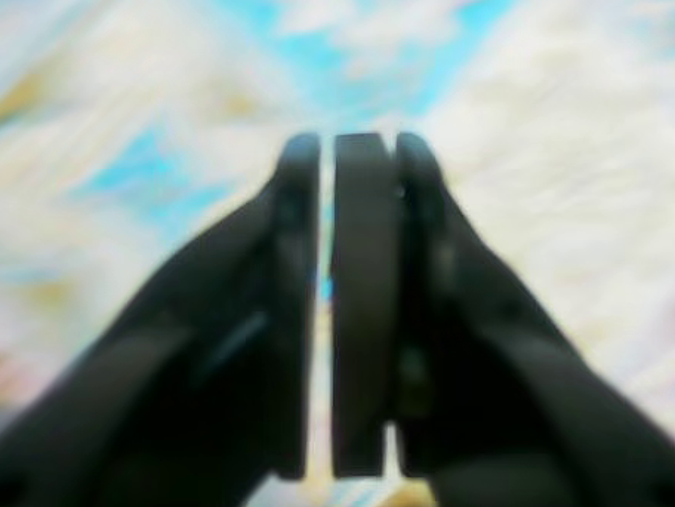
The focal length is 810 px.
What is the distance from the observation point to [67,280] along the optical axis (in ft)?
0.619

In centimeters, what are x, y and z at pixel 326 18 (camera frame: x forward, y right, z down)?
(21.1, -0.3, -6.2)

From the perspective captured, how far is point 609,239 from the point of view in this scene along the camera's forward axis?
23.9 cm

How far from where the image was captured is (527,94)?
23.1cm

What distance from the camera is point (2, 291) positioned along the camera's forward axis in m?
0.184

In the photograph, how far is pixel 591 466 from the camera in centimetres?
6.6

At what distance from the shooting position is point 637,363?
0.241 meters

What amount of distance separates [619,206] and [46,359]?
6.51 inches

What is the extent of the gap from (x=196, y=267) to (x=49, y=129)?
0.373ft

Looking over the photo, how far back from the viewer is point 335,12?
21.1cm

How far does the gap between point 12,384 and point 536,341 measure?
14.1 cm

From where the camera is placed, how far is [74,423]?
2.76 inches

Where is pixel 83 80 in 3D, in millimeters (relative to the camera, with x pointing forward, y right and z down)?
(191, -60, -41)

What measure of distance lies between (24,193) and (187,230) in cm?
3.8

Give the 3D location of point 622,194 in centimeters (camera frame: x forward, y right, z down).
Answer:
(24.1, 8.6, -1.8)

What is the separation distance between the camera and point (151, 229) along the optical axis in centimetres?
19.5

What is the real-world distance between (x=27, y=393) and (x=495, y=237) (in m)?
0.127
